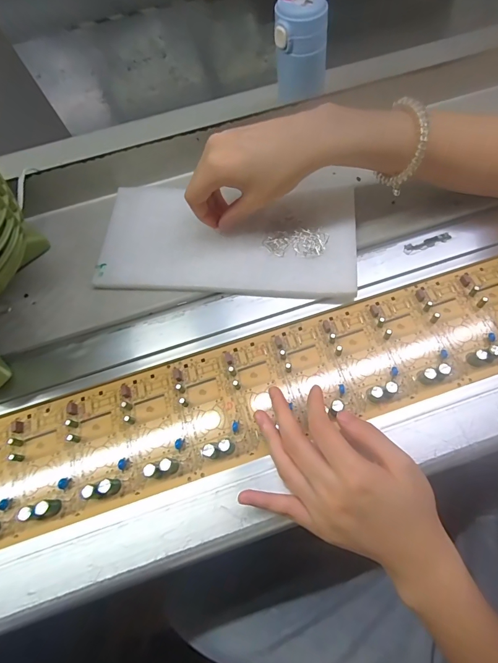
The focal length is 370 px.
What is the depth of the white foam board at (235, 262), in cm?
35.5
